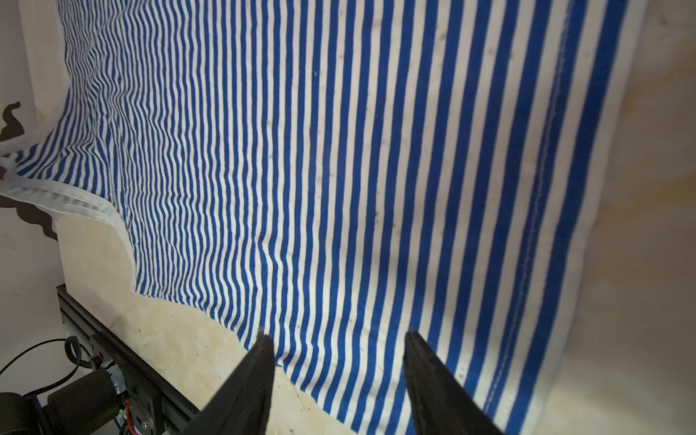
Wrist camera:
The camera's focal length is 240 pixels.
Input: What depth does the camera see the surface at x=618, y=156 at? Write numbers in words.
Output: eight centimetres
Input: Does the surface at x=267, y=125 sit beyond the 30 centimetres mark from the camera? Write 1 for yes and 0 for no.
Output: 0
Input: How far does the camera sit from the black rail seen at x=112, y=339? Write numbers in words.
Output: thirty-five centimetres
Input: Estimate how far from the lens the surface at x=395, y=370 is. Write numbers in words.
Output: thirteen centimetres
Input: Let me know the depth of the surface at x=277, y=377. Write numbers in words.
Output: eighteen centimetres
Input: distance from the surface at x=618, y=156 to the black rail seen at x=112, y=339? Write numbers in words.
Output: fifty-three centimetres
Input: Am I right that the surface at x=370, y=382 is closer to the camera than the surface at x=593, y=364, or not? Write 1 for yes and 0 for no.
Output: 0
